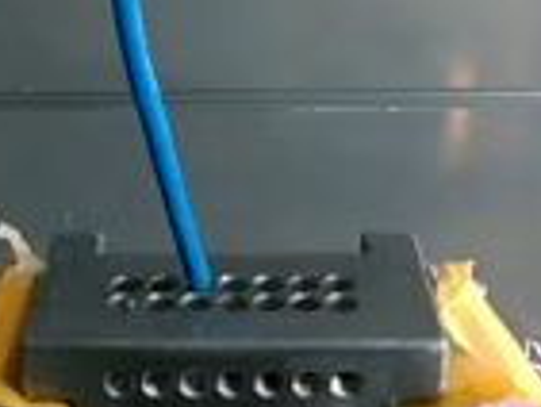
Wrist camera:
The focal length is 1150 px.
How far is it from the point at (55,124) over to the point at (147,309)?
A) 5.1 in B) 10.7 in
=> A
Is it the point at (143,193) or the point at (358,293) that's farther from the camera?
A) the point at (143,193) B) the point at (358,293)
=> A
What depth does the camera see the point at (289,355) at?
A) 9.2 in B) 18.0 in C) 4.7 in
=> C
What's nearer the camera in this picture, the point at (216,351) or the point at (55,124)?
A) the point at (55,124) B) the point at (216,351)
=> B
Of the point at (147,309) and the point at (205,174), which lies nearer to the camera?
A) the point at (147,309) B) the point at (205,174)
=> A
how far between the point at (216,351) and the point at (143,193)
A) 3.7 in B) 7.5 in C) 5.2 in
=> C
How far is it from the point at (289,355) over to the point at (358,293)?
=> 0.5 in
